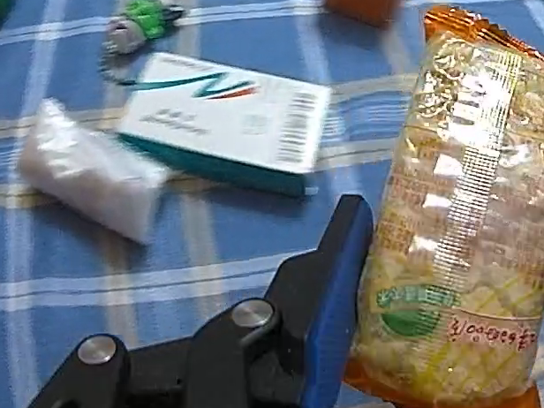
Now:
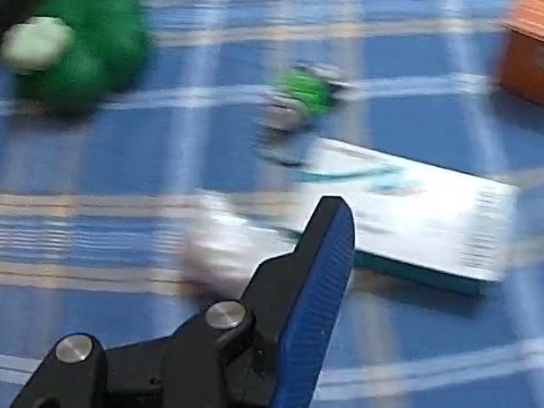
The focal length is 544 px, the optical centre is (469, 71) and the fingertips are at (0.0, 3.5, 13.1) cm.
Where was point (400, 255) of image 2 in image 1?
[215, 151]
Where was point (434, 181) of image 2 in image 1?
[251, 84]
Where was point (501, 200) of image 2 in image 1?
[316, 100]
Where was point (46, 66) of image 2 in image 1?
out of view
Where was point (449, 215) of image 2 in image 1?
[265, 114]
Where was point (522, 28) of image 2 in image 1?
out of view
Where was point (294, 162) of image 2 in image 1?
[131, 80]
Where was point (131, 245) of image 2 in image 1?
out of view
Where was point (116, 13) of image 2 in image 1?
out of view
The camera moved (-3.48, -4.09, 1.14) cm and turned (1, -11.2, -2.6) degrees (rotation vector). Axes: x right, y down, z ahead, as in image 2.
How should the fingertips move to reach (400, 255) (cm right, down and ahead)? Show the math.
Same point in image 1: (215, 151)
Lens distortion: significant, but it mostly cancels in the depth
Without the rotation = (215, 151) rotated by (-1, 11.2, 2.6) degrees = (331, 146)
Shift in y = 146 − 255 = -109 px
Pixels from centre = 146 − 71 = 75 px
Depth = (focal length × move down − pixels from centre × move ahead) ÷ shift = (544 × (-4.09) − 75 × 1.14) ÷ (-109) = (-2224.96 − 85.5) ÷ (-109) = -2310.46 ÷ (-109) = 21.2 cm
Right of the camera ≈ -2.8 cm
Down from the camera ≈ 7.5 cm
From the fingertips = (right, down, depth) − fingertips = (-2.8, 7.5, 21.2) − (0.0, 3.5, 13.1) = (-2.8, 4.0, 8.1) cm
Between the fingers? no
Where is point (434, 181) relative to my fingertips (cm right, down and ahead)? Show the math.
Same point in image 1: (251, 84)
Lens distortion: significant, but it mostly cancels in the depth
Without the rotation = (251, 84) rotated by (-1, 11.2, 2.6) degrees = (366, 86)
Shift in y = 86 − 181 = -95 px
Pixels from centre = 86 − 71 = 15 px
Depth = (focal length × move down − pixels from centre × move ahead) ÷ shift = (544 × (-4.09) − 15 × 1.14) ÷ (-95) = (-2224.96 − 17.1) ÷ (-95) = -2242.06 ÷ (-95) = 23.6 cm
Right of the camera = (x − centre x) × depth ÷ focal length = (434 − 469) × 23.6 ÷ 544 = -1.5 cm
Down from the camera = (y − centre y) × depth ÷ focal length = (181 − 71) × 23.6 ÷ 544 = 4.8 cm
From the fingertips = (right, down, depth) − fingertips = (-1.5, 4.8, 23.6) − (0.0, 3.5, 13.1) = (-1.5, 1.3, 10.5) cm
Between the fingers? no
